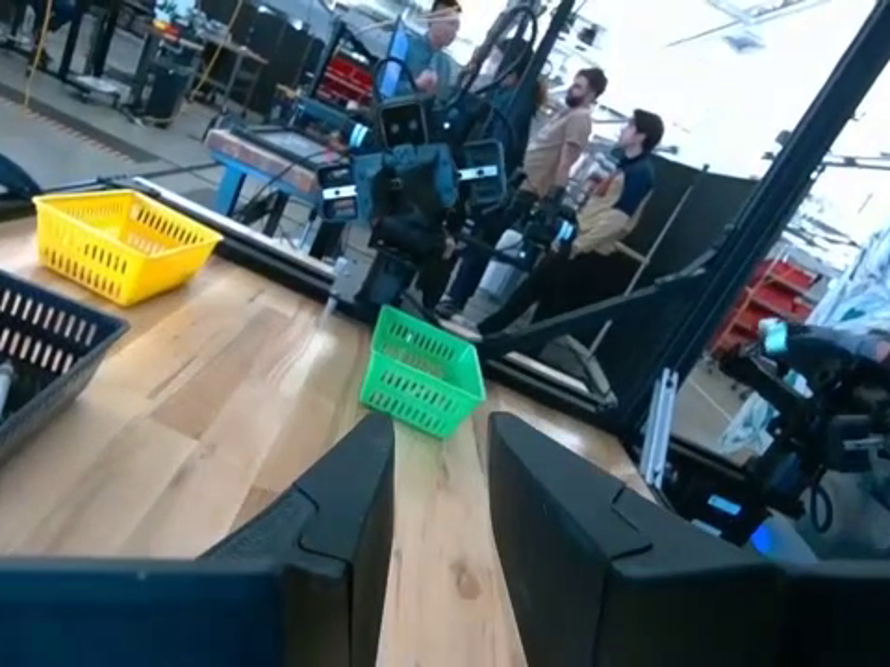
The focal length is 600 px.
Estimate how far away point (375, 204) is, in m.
0.566
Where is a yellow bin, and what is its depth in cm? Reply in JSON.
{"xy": [101, 247], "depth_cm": 49.2}
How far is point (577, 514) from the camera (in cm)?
6.8
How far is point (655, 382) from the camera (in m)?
0.772
